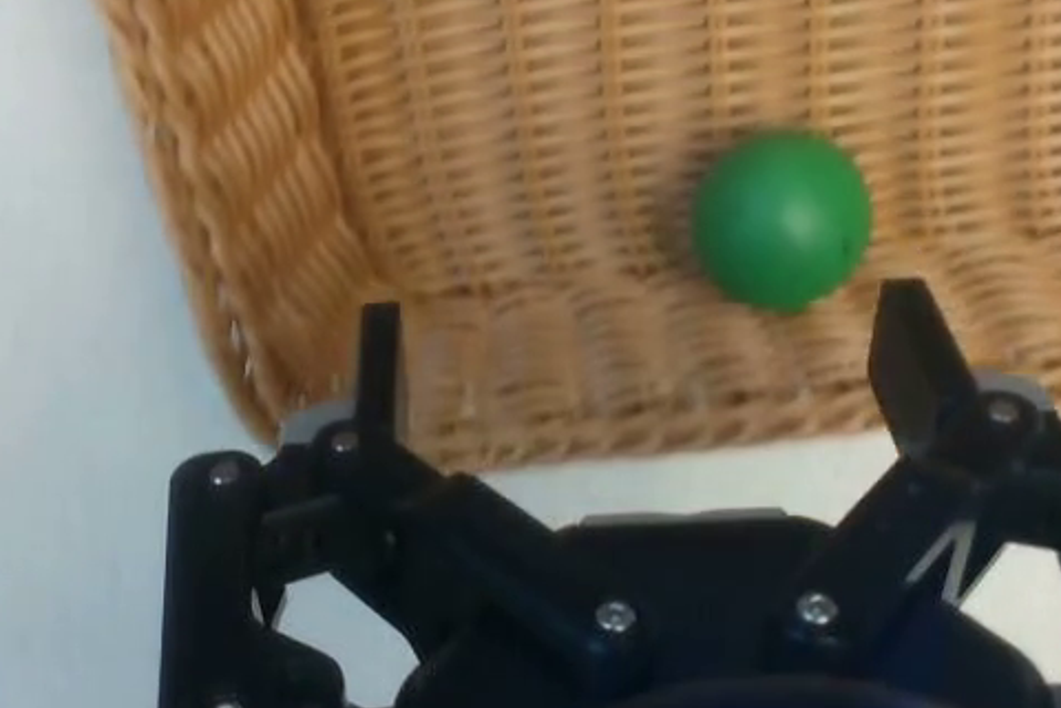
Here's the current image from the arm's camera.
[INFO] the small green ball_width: 4.6 centimetres
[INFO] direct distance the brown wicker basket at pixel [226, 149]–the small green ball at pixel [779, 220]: 13.6 centimetres
